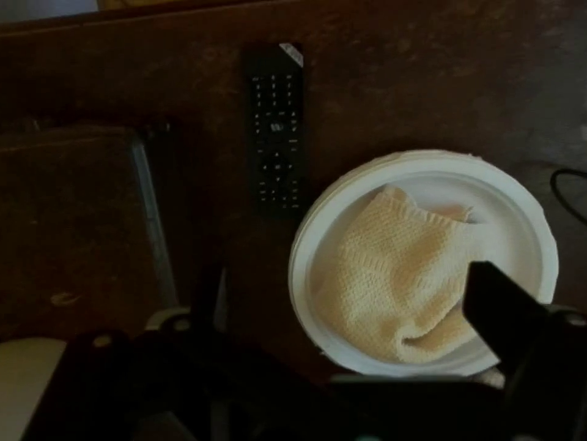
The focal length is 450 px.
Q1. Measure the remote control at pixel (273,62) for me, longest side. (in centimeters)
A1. About 15.7 centimeters.

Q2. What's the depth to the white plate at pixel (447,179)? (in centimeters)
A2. About 42.3 centimeters.

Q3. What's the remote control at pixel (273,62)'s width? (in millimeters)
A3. About 50 millimeters.

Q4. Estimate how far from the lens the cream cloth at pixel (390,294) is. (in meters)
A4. About 0.438 meters.

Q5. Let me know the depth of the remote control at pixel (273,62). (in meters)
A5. About 0.398 meters.

